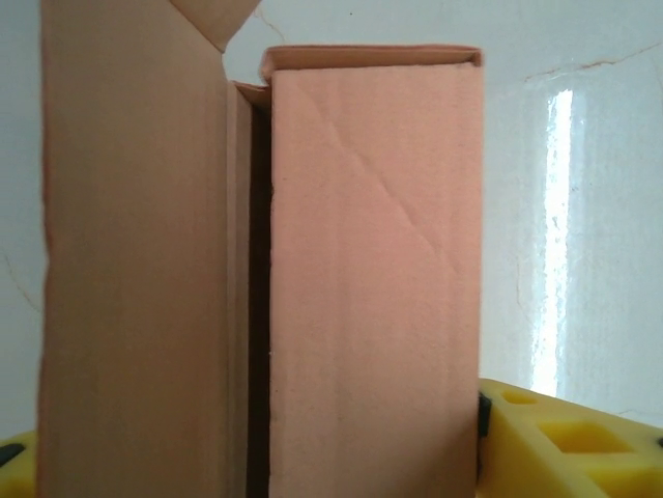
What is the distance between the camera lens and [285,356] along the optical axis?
0.071 meters

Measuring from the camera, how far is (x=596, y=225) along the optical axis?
0.170 meters

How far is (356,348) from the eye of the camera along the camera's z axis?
0.231 ft

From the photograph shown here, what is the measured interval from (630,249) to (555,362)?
0.057 m

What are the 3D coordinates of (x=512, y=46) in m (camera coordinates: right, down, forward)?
(0.076, -0.085, 0.170)

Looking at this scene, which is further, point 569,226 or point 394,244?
point 569,226

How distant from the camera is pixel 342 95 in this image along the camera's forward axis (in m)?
0.070

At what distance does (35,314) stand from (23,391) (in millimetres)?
37

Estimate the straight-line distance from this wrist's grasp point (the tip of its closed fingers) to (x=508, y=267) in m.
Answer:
0.111

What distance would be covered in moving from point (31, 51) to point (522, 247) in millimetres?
236

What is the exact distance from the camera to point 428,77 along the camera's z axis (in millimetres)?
70

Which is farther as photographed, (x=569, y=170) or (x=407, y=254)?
(x=569, y=170)

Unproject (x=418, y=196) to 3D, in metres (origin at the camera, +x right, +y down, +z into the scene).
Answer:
(0.015, -0.009, 0.070)

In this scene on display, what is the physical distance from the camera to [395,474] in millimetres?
71

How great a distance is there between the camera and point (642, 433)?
65 millimetres

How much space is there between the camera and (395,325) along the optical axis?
70 mm

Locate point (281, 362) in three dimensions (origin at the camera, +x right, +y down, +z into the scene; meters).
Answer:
(-0.009, 0.020, 0.071)

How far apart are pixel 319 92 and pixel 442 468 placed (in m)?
0.069

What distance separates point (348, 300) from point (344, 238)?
1.1 centimetres

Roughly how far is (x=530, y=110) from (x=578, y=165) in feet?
0.100

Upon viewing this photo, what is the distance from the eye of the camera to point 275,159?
71mm

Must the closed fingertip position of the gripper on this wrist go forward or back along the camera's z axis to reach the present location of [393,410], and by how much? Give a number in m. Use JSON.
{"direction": "back", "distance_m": 0.023}

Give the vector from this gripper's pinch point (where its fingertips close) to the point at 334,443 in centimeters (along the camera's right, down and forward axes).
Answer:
(-0.1, -0.1, -2.3)

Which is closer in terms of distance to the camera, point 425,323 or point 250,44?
point 425,323

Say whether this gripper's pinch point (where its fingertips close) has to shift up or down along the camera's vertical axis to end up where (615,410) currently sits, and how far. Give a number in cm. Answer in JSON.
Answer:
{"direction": "down", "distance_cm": 3.4}
